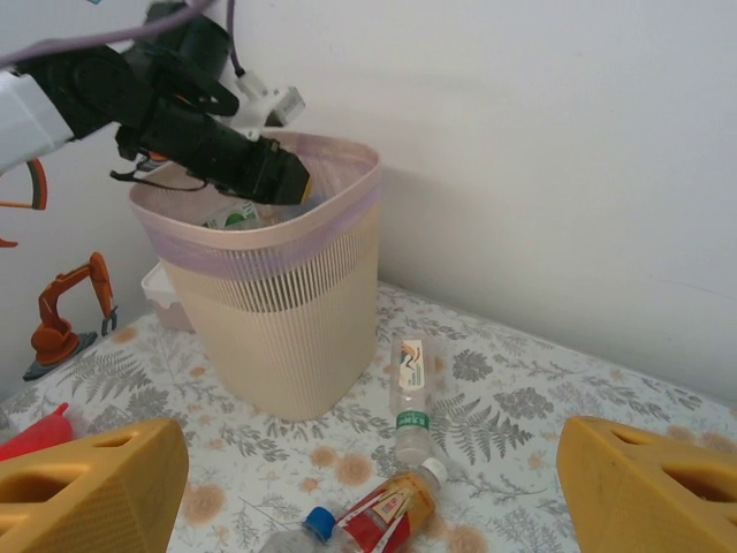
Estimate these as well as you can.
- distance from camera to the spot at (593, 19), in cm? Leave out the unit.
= 50.4
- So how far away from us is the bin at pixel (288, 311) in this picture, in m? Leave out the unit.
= 0.475
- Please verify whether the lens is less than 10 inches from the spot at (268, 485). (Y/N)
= N
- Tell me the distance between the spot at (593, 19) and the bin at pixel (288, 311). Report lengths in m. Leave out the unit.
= 0.469
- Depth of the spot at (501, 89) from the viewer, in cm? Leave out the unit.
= 59.8
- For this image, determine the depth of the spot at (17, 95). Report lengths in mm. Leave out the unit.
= 312
